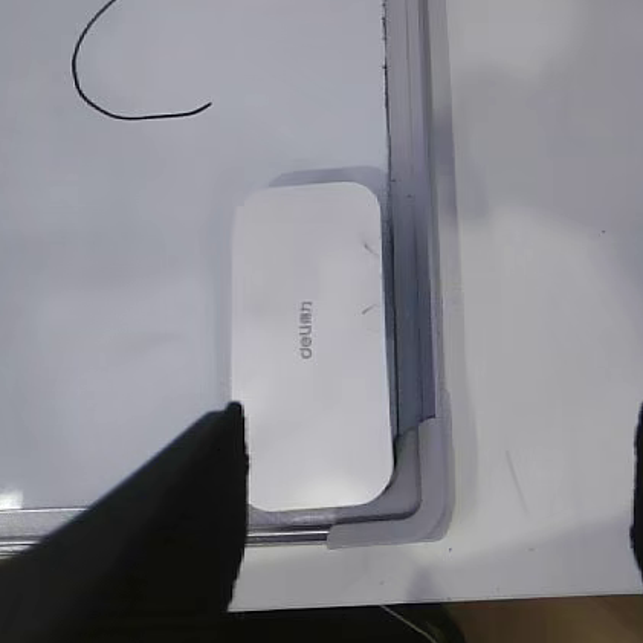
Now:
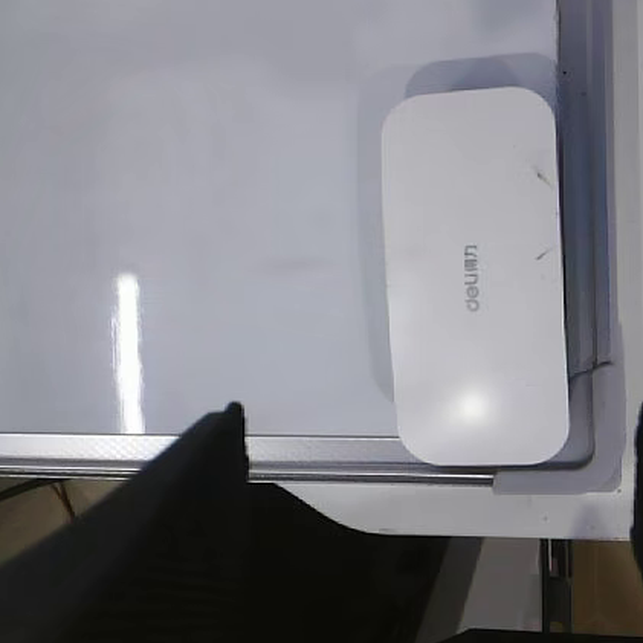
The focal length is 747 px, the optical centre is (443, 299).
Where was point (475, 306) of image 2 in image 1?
[308, 354]
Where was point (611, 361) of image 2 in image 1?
[436, 416]
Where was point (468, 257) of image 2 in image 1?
[303, 311]
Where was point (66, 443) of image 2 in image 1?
out of view
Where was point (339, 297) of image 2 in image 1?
[192, 369]
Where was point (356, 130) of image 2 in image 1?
[218, 225]
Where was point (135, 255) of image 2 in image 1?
[0, 337]
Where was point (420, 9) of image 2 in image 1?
[278, 133]
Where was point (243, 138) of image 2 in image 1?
[117, 232]
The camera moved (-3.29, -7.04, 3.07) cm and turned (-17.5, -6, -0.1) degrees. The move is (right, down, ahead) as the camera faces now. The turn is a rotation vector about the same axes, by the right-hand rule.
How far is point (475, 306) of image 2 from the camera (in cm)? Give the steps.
Match in image 1: (308, 354)
Lens distortion: small
Without the rotation = (308, 354) rotated by (17.5, 6, 0.1) degrees = (386, 123)
Shift in y = 123 − 306 = -183 px
Pixels from centre = 123 − 299 = -176 px
Depth = (focal length × move down − pixels from centre × move ahead) ÷ shift = (747 × (-7.04) − (-176) × 3.07) ÷ (-183) = (-5258.88 − (-540.32)) ÷ (-183) = -4718.56 ÷ (-183) = 25.8 cm
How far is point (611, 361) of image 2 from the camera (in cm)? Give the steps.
Match in image 1: (436, 416)
Lens distortion: small
Without the rotation = (436, 416) rotated by (17.5, 6, 0.1) degrees = (515, 186)
Shift in y = 186 − 361 = -175 px
Pixels from centre = 186 − 299 = -113 px
Depth = (focal length × move down − pixels from centre × move ahead) ÷ shift = (747 × (-7.04) − (-113) × 3.07) ÷ (-175) = (-5258.88 − (-346.91)) ÷ (-175) = -4911.97 ÷ (-175) = 28.1 cm
